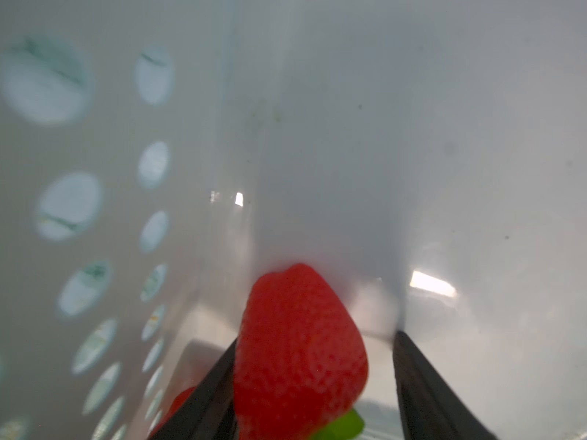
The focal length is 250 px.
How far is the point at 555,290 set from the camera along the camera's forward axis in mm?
75

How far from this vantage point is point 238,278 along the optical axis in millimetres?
97

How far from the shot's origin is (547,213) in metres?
0.063

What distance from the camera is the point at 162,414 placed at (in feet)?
0.409

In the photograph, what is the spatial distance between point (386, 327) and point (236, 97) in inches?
3.70

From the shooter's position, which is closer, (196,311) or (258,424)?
(258,424)

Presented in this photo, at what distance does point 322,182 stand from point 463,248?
50mm

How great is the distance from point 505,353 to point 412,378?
5.5 centimetres

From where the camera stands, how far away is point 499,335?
0.091 meters

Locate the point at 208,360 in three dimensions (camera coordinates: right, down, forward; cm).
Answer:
(-3.9, 6.1, 12.2)

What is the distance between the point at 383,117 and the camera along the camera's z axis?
2.33 inches

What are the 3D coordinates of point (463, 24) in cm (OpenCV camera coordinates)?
(3.7, -3.9, 4.8)

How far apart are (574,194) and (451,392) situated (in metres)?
0.060

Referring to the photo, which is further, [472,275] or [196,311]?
[196,311]

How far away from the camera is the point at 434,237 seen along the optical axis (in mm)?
75

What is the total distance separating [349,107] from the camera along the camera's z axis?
60mm

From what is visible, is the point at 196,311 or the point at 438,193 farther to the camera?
the point at 196,311
